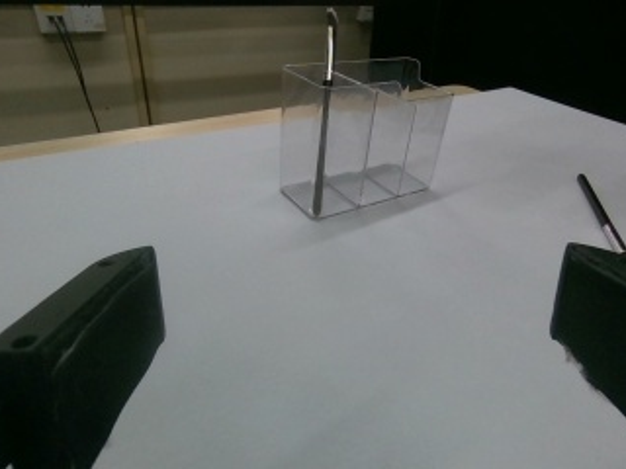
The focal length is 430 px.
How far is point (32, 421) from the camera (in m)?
0.06
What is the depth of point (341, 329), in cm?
23.5
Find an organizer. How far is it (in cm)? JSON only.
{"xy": [388, 110], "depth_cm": 30.2}
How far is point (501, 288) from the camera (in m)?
0.27
